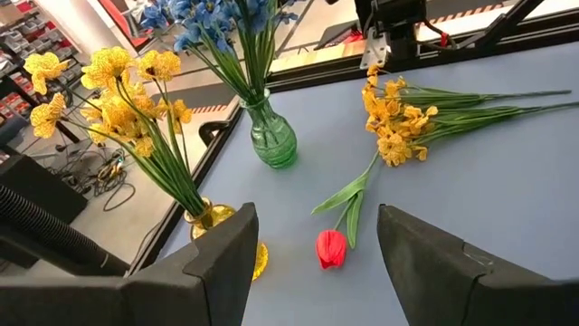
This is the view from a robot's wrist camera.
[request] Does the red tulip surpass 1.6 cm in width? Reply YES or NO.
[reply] YES
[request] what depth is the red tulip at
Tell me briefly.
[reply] The red tulip sits about 34.1 cm away.
